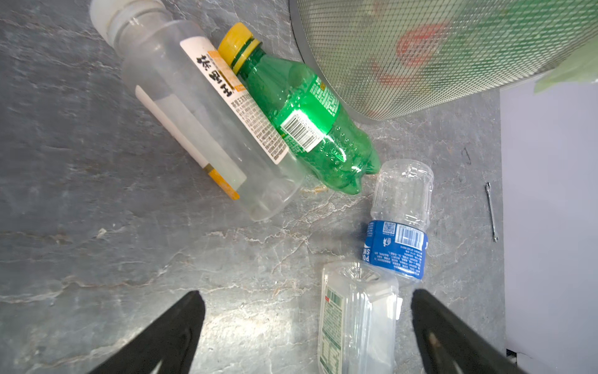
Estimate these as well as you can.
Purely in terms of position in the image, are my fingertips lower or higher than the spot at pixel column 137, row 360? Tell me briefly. In the image, the fingertips appear higher than the spot at pixel column 137, row 360.
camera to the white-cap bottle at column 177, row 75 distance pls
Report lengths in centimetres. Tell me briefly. I'd say 11.7 centimetres.
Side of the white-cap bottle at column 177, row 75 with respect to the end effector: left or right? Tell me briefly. Easy: left.
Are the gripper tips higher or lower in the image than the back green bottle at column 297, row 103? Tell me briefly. In the image, the gripper tips appear lower than the back green bottle at column 297, row 103.
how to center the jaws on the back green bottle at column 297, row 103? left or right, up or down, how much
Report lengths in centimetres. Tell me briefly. 0.2 centimetres left and 6.8 centimetres up, then it's aligned.
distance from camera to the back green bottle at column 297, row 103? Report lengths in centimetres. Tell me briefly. Roughly 15.7 centimetres.
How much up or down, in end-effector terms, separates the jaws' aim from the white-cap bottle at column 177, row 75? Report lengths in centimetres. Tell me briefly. Move 8.6 centimetres up.
